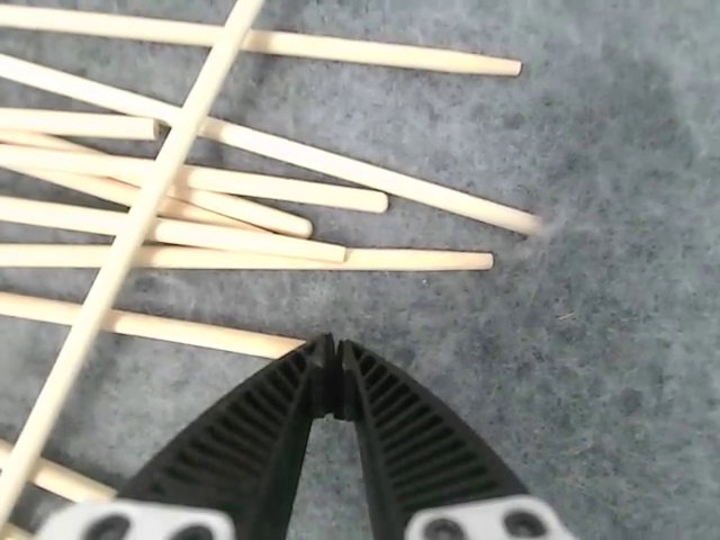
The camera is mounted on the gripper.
> Compute the depth of the surface at <527, 109> in camera coordinates. Give it in inches.
5.7 in
> Looking at this photo, what's the depth of the surface at <235, 315>? Give it in inches.
5.2 in
> How far apart are the surface at <122, 448> and the surface at <280, 81> in real space, point to point? Give it in inches.
4.1 in
> I need the actual distance from the surface at <647, 450> to the surface at <678, 425>, not the on-screen one. Give it in inches.
0.4 in
> So how far away from us is the surface at <675, 239> in this picture? Give it in inches.
5.6 in
